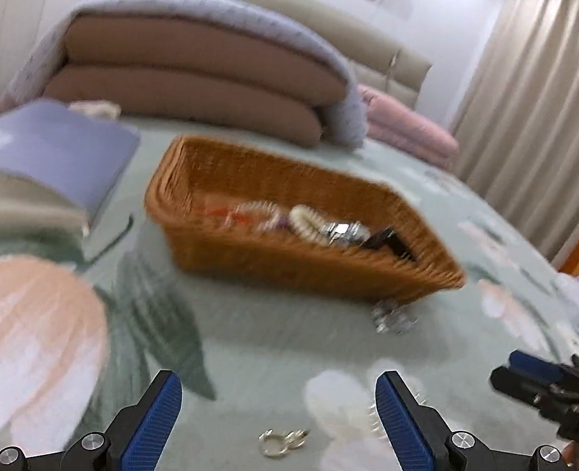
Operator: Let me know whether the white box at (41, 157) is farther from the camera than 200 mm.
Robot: yes
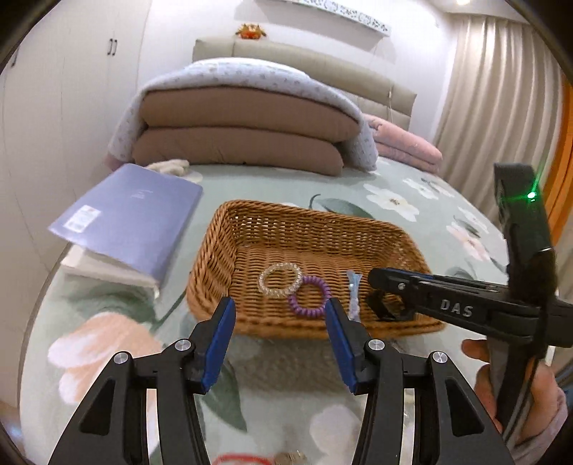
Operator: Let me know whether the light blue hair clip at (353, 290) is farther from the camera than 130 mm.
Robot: yes
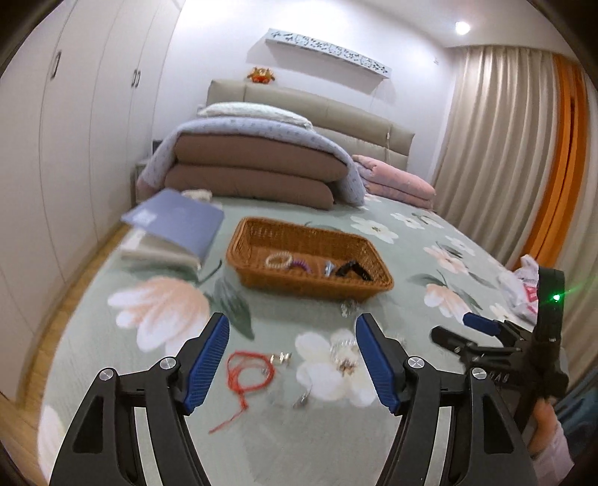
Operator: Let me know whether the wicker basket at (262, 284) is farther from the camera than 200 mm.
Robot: yes
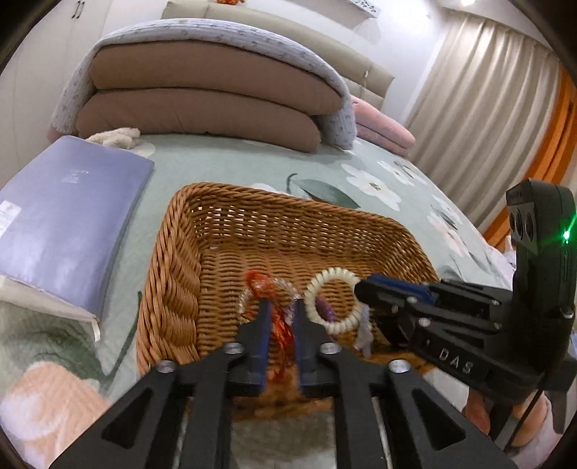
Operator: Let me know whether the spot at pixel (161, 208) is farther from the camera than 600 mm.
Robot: no
